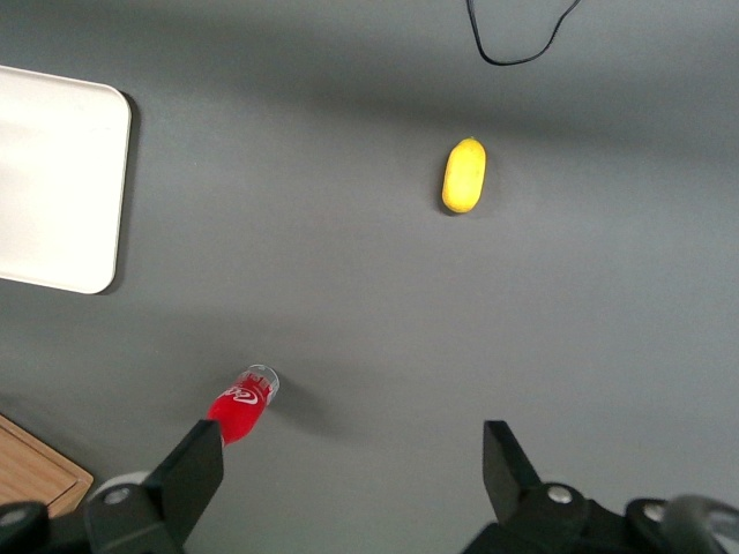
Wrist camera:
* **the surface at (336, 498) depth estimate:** 630 millimeters.
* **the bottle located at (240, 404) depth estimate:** 490 millimeters.
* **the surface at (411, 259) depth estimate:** 576 millimeters.
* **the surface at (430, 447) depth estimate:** 615 millimeters.
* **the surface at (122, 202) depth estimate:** 575 millimeters.
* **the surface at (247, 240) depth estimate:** 576 millimeters.
